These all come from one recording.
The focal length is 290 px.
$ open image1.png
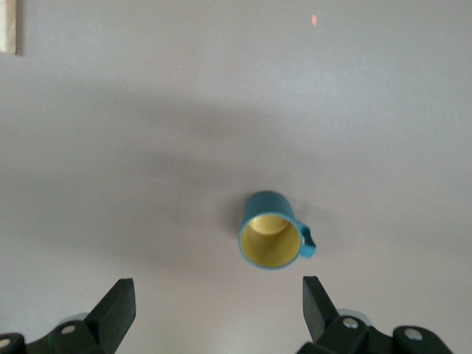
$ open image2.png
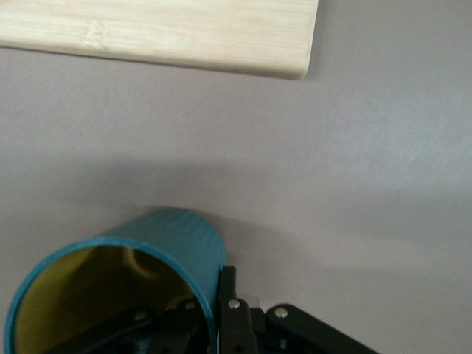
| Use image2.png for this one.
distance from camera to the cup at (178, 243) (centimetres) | 13 |
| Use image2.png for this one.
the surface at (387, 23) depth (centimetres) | 18 |
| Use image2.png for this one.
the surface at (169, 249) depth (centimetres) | 12 |
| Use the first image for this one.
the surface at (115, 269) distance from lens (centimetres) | 51 |
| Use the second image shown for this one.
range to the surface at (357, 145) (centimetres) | 19 |
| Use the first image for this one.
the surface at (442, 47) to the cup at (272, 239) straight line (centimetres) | 35 |
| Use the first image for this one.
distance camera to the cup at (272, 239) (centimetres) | 44 |
